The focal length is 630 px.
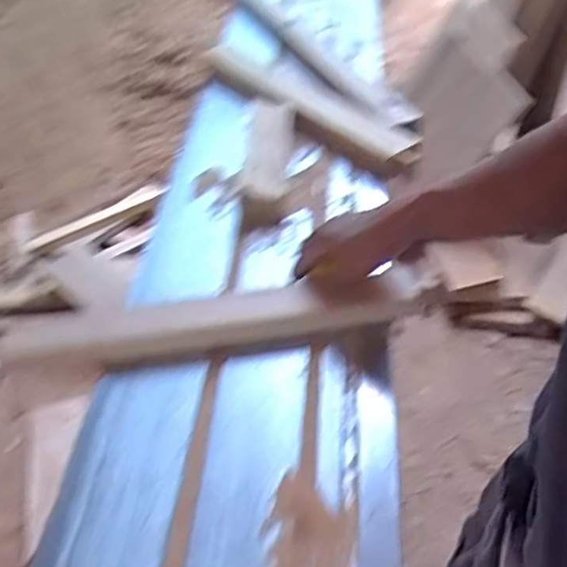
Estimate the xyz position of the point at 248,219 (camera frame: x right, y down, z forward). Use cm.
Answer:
(-4.4, -8.2, 81.0)

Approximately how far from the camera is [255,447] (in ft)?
1.94

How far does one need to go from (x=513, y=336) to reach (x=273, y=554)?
1350 millimetres

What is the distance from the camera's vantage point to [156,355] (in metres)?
0.67

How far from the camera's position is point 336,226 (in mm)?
665

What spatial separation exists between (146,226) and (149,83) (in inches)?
18.30

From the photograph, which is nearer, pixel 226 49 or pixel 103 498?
pixel 103 498

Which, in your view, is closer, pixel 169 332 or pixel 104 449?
pixel 104 449

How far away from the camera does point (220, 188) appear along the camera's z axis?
88.1 cm

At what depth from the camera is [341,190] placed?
0.87m

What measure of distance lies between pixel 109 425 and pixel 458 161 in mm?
1315

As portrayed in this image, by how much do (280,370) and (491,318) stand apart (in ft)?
3.95

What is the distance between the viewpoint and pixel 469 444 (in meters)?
1.55

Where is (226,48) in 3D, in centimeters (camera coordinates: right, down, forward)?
(-9.9, -40.9, 111.5)

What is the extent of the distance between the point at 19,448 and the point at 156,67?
3.992ft

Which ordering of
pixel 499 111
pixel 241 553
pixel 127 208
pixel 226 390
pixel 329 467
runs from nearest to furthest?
pixel 241 553 < pixel 329 467 < pixel 226 390 < pixel 499 111 < pixel 127 208

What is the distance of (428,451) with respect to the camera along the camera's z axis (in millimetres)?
1538

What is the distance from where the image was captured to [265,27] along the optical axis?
1202 mm

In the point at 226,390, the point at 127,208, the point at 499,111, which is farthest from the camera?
the point at 127,208

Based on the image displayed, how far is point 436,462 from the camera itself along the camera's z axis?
1.51 m

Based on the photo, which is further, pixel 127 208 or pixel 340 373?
pixel 127 208

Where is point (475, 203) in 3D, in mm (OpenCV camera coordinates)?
(163, -68, 549)

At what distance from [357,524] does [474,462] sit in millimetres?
1077
